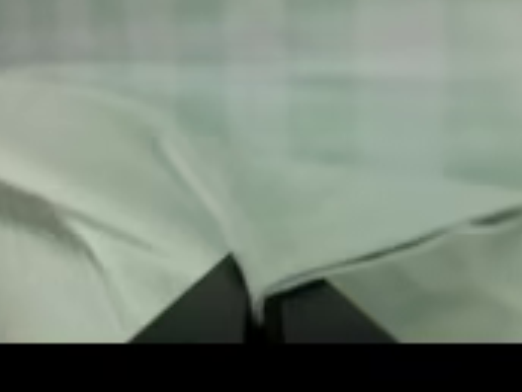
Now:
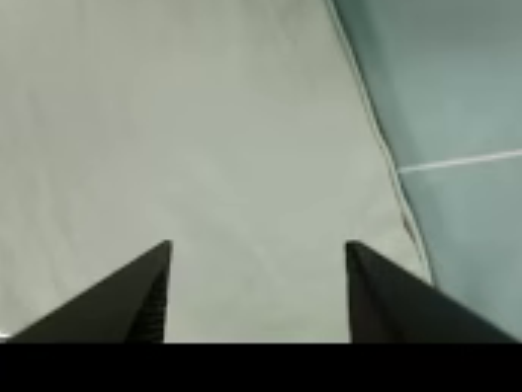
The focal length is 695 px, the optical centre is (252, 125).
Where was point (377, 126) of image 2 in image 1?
out of view
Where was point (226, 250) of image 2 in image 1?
out of view
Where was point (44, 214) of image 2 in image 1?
out of view
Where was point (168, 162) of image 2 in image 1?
out of view
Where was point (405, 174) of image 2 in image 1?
out of view
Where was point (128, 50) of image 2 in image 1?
out of view
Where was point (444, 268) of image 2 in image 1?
out of view
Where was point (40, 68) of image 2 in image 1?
out of view
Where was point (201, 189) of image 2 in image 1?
out of view
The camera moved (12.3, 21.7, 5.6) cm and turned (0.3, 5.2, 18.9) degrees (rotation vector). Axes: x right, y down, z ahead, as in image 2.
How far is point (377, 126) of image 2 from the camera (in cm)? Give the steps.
In image 1: out of view, so can't triangulate
Depth ≈ 22.9 cm
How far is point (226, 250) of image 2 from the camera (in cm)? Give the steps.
In image 1: out of view, so can't triangulate
Depth ≈ 29.2 cm
